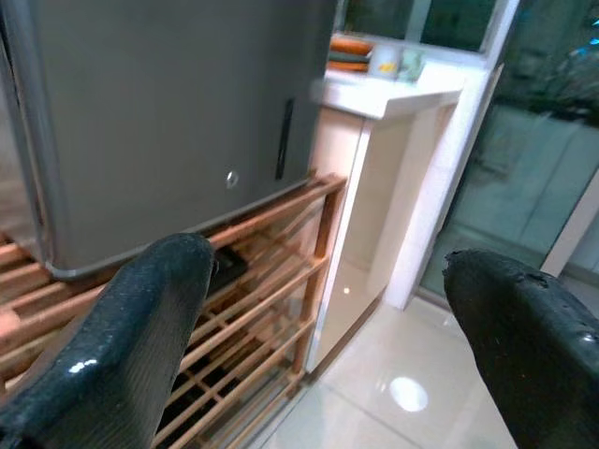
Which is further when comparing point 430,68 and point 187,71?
point 430,68

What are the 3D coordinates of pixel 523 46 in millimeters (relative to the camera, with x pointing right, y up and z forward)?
(602, 469, 1021)

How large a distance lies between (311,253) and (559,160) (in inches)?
31.94

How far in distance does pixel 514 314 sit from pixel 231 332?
561 millimetres

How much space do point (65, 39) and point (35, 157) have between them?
0.089m

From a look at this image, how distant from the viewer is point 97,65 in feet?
0.956

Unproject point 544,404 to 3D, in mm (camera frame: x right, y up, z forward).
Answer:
(43, -33, 67)

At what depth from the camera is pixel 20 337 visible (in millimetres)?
303

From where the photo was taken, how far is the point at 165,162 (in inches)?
14.72

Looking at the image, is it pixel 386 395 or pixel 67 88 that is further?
pixel 386 395

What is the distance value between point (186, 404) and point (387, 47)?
35.65 inches

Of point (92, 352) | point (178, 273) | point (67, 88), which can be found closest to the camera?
point (92, 352)

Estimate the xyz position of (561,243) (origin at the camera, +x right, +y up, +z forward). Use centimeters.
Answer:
(77.9, -7.0, 113.0)

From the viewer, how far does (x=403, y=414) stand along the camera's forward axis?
992mm

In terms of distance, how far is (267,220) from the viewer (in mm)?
545

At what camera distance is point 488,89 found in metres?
1.027

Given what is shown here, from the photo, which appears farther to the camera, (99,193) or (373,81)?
(373,81)

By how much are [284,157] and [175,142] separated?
0.202m

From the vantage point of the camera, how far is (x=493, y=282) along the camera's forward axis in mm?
79

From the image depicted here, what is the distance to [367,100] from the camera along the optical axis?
0.640 meters

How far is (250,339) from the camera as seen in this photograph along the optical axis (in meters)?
0.785

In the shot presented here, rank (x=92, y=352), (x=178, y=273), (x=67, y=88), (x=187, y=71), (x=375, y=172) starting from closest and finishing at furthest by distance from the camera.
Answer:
(x=92, y=352)
(x=178, y=273)
(x=67, y=88)
(x=187, y=71)
(x=375, y=172)
